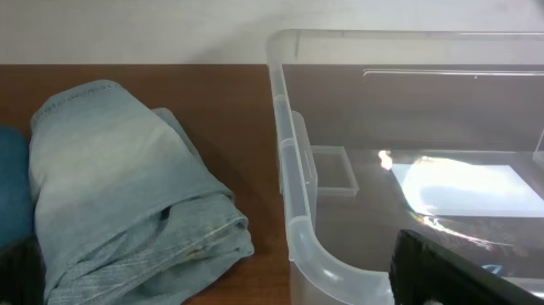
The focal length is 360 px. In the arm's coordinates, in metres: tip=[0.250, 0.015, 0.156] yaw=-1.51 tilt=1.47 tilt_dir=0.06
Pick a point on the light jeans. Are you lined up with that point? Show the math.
Light jeans: pixel (142, 223)
Spot straight below the gripper: below the picture
Gap right in the picture ≈ -0.057 m
Gap up in the picture ≈ 0.120 m
Picture right, in the arm's axes = (cos(yaw), sin(yaw)) = (cos(-1.51), sin(-1.51)) = (0.061, -0.998)
Picture up, in the arm's axes = (-sin(yaw), cos(yaw)) = (0.998, 0.061)
Move = gap right * picture right + gap up * picture up = -0.057 * (0.061, -0.998) + 0.120 * (0.998, 0.061) = (0.116, 0.064) m
New position = tip + move = (0.250, 0.015) + (0.116, 0.064) = (0.366, 0.079) m
Length of the move = sqrt(0.116^2 + 0.064^2) = 0.132 m
Lined up (within 0.02 m)? 0.132 >= 0.02, so no
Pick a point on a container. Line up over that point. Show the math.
Container: pixel (425, 117)
Spot straight below the gripper: below the picture
Gap right in the picture ≈ 0.215 m
Gap up in the picture ≈ 0.262 m
Picture right, in the arm's axes = (cos(yaw), sin(yaw)) = (cos(-1.51), sin(-1.51)) = (0.061, -0.998)
Picture up, in the arm's axes = (-sin(yaw), cos(yaw)) = (0.998, 0.061)
Move = gap right * picture right + gap up * picture up = 0.215 * (0.061, -0.998) + 0.262 * (0.998, 0.061) = (0.275, -0.199) m
New position = tip + move = (0.250, 0.015) + (0.275, -0.199) = (0.525, -0.184) m
Length of the move = sqrt(0.275^2 + (-0.199)^2) = 0.339 m
Lined up before the move (within 0.02 m)? 0.339 >= 0.02, so no
